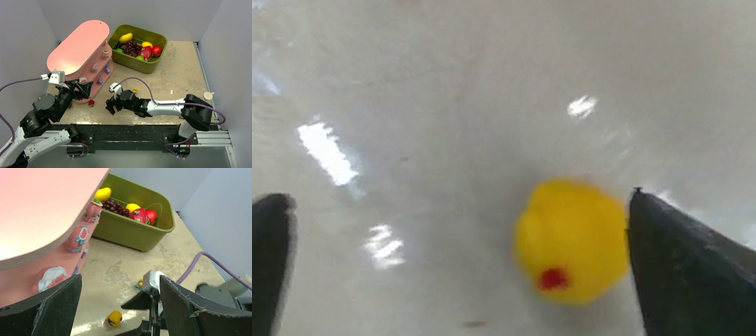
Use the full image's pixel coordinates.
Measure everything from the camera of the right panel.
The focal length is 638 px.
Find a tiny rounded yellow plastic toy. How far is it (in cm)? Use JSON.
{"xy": [574, 241], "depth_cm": 18.3}
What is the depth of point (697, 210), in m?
0.23
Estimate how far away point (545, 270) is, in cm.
18.4
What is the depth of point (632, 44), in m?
0.24
